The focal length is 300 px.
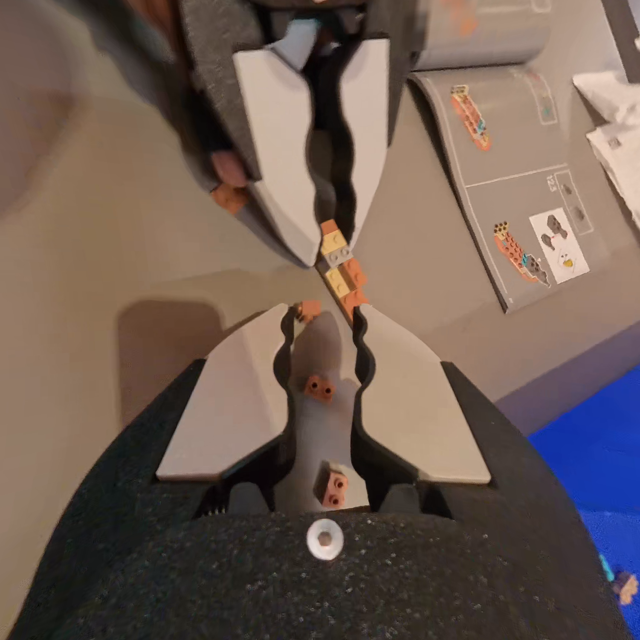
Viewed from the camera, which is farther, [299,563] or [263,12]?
[263,12]

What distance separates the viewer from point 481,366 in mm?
201

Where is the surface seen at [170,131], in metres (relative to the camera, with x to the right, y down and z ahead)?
(-0.084, -0.106, 0.177)

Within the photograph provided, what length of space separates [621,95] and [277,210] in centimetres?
34.8

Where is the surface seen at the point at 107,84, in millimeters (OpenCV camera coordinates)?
(-116, -128, 173)

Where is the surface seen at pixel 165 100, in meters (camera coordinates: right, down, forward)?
(-0.088, -0.125, 0.180)

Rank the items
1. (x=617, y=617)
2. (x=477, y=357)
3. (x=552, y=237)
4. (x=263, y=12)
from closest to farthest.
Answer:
1. (x=617, y=617)
2. (x=263, y=12)
3. (x=477, y=357)
4. (x=552, y=237)

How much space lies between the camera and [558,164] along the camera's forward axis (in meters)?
0.25

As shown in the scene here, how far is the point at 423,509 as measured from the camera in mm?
64

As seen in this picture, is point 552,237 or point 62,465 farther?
point 552,237

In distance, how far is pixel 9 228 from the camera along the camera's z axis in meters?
0.15

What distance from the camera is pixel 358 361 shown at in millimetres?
105

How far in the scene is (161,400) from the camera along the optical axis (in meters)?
0.08

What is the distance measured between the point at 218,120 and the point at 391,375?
10.9 centimetres

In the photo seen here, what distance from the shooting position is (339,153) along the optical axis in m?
0.15

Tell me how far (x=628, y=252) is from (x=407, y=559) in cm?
34.9

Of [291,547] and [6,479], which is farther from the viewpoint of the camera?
[6,479]

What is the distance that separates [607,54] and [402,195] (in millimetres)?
315

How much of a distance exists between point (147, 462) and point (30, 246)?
14.5 cm

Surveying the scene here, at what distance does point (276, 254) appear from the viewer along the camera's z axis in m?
0.18

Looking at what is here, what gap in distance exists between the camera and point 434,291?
20.3 centimetres

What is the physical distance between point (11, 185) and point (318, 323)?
0.538 ft

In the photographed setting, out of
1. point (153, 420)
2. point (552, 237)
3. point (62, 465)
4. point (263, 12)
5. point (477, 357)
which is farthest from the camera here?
point (552, 237)
